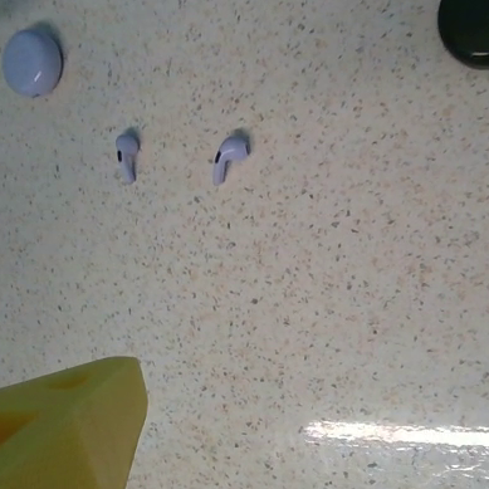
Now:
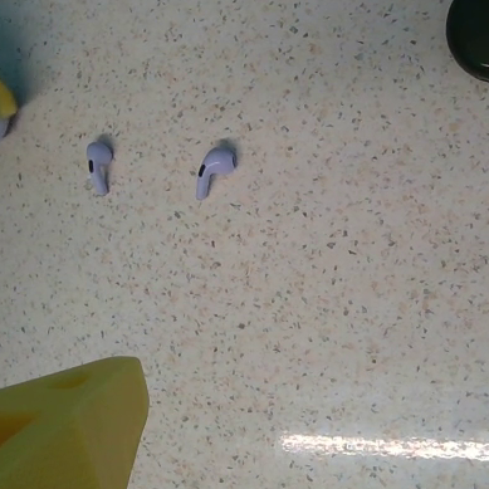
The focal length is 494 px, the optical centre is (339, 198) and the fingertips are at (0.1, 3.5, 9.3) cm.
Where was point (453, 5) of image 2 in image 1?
out of view
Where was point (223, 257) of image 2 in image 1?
[237, 237]
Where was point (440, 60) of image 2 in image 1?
[434, 51]
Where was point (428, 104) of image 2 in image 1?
[423, 92]
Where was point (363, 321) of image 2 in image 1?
[365, 294]
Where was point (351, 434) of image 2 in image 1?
[354, 400]
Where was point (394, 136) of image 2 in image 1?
[392, 122]
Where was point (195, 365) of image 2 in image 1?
[213, 338]
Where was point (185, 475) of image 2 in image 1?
[204, 440]
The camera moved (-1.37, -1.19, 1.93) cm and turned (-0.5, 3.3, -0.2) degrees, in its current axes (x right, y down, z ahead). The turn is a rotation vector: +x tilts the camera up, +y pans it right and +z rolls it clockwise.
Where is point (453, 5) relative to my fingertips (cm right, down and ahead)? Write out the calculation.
Same point in image 1: out of view, so can't triangulate
Depth ≈ 21.2 cm
Right of the camera = (x - centre x) × depth / focal length = (453 - 339) × 21.2 / 494 = 4.9 cm
Down from the camera = (y - centre y) × depth / focal length = (5 - 198) × 21.2 / 494 = -8.3 cm
From the fingertips = (right, down, depth) - fingertips = (4.9, -8.3, 21.2) - (0.1, 3.5, 9.3) = (4.8, -11.8, 11.9) cm
Would the fingertips close on that exact spot? no
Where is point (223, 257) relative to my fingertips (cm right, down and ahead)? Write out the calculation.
Same point in image 1: (237, 237)
Lens distortion: small
Corrected for the turn = (237, 237) rotated by (0.5, -3.3, 0.2) degrees = (207, 233)
Shift in y = 233 - 257 = -24 px
Pixels from centre = 233 - 198 = 35 px
Depth = (focal length × move down - pixels from centre × move ahead) / shift = (494 × (-1.19) - 35 × 1.93) / (-24) = (-587.86 - 67.55) / (-24) = -655.41 / (-24) = 27.3 cm
Right of the camera = (x - centre x) × depth / focal length = (223 - 339) × 27.3 / 494 = -6.4 cm
Down from the camera = (y - centre y) × depth / focal length = (257 - 198) × 27.3 / 494 = 3.3 cm
From the fingertips = (right, down, depth) - fingertips = (-6.4, 3.3, 27.3) - (0.1, 3.5, 9.3) = (-6.5, -0.2, 18.0) cm
Would the fingertips close on that exact spot? no
